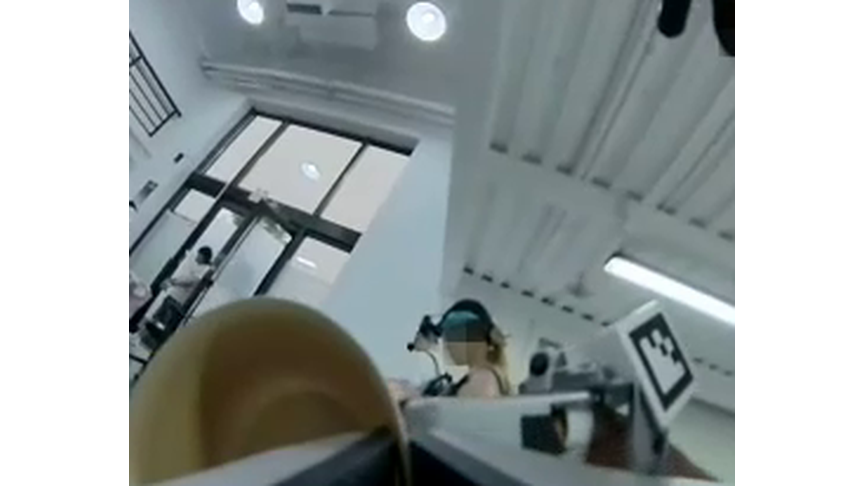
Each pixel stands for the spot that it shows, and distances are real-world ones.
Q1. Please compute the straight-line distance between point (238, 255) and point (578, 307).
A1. 445 centimeters

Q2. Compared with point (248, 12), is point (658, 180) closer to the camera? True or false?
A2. true

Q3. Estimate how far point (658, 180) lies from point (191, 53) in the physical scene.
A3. 740 centimeters

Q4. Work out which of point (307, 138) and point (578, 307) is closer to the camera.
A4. point (578, 307)

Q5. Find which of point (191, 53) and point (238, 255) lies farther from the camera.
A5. point (191, 53)

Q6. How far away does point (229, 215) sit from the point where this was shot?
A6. 486 centimeters

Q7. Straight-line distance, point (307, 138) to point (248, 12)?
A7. 231 centimeters

